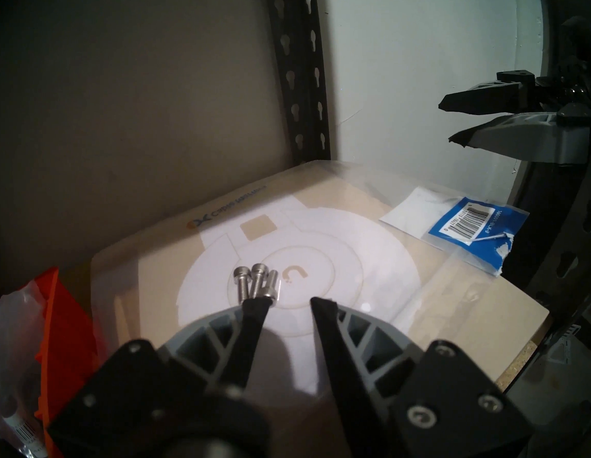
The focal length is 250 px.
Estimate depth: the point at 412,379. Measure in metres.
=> 0.063
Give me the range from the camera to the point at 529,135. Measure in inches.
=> 4.9
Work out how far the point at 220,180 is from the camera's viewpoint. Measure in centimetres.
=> 31.0
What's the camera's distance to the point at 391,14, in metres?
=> 0.305
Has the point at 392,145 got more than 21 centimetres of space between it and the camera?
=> Yes.
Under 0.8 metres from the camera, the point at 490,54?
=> Yes.
